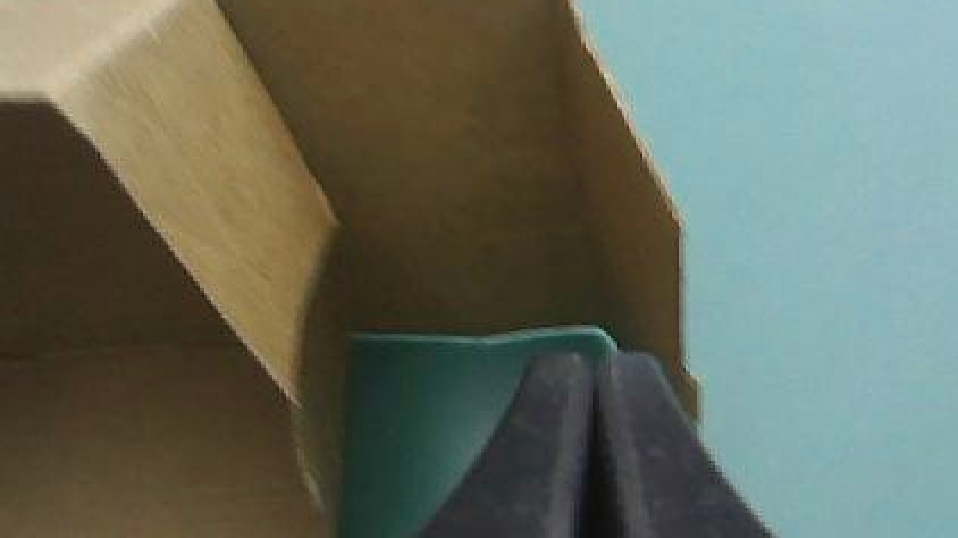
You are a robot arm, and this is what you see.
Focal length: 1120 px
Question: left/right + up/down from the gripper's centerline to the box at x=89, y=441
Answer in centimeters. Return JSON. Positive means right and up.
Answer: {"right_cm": -17.9, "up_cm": -17.3}

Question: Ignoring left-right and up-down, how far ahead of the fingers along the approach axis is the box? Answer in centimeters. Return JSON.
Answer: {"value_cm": 24.0}

